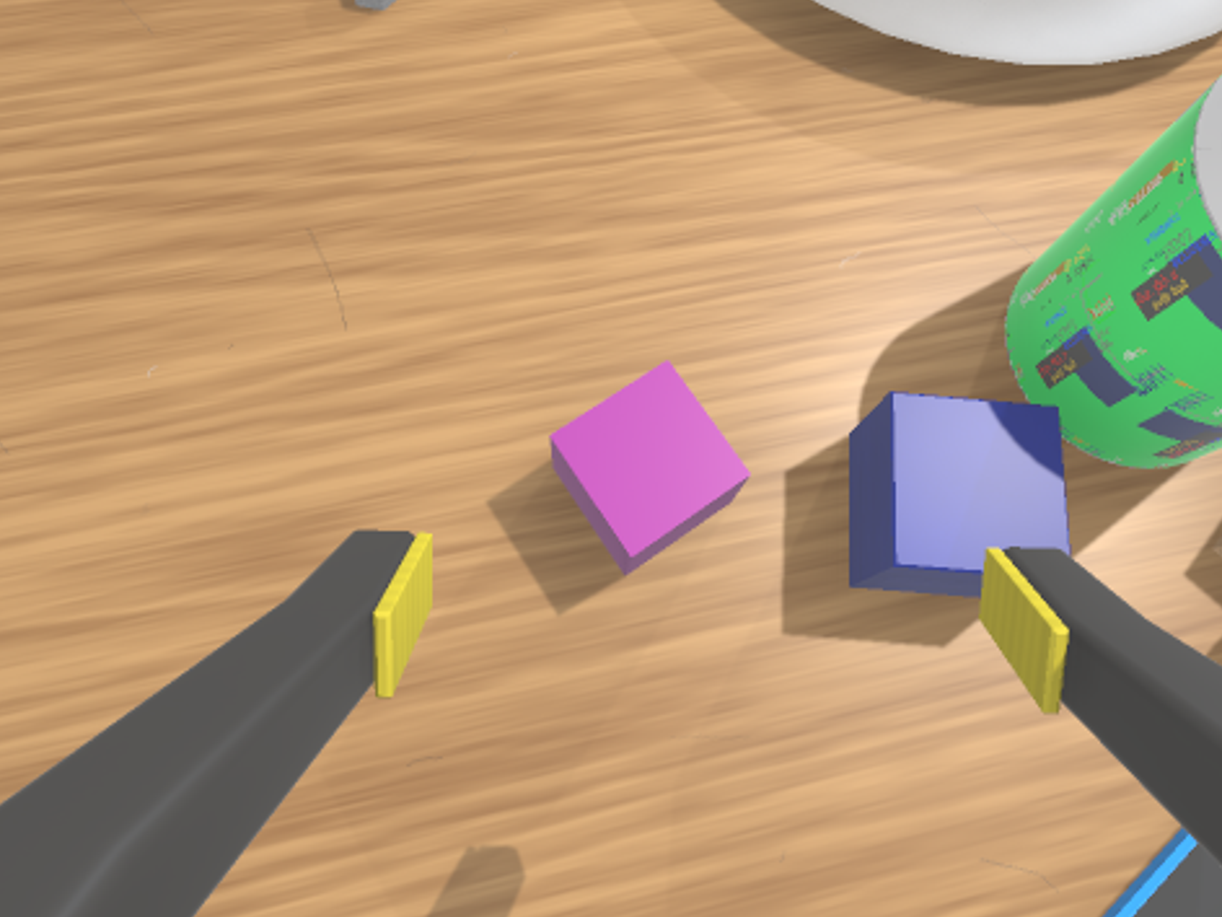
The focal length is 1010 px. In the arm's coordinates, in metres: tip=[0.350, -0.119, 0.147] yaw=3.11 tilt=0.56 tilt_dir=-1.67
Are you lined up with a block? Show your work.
Block: pixel (951, 490)
Going straight down, the gripper lands at: (642, 646)
Error right in the picture ≈ 0.072 m
Error up in the picture ≈ 0.035 m
Picture right, in the arm's axes = (cos(yaw), sin(yaw)) = (cos(3.11), sin(3.11)) = (-1.000, 0.032)
Picture up, in the arm's axes = (-sin(yaw), cos(yaw)) = (-0.032, -1.000)
Move = error right · picture right + error up · picture up = 0.072 · (-1.000, 0.032) + 0.035 · (-0.032, -1.000) = (-0.073, -0.033) m
Goal = tip + move = (0.350, -0.119) + (-0.073, -0.033) = (0.277, -0.152) m
Distance to move = √((-0.073)² + (-0.033)²) = 0.080 m
Lined up (within 0.02 m)? 0.080 ≥ 0.02, so no
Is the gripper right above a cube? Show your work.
Cube: pixel (645, 467)
Going straight down, the gripper lands at: (642, 646)
Error right in the picture ≈ -0.002 m
Error up in the picture ≈ 0.040 m
Picture right, in the arm's axes = (cos(yaw), sin(yaw)) = (cos(3.11), sin(3.11)) = (-1.000, 0.032)
Picture up, in the arm's axes = (-sin(yaw), cos(yaw)) = (-0.032, -1.000)
Move = error right · picture right + error up · picture up = -0.002 · (-1.000, 0.032) + 0.040 · (-0.032, -1.000) = (0.001, -0.040) m
Goal = tip + move = (0.350, -0.119) + (0.001, -0.040) = (0.351, -0.159) m
Distance to move = √(0.001² + (-0.040)²) = 0.040 m
Lined up (within 0.02 m)? 0.040 ≥ 0.02, so no
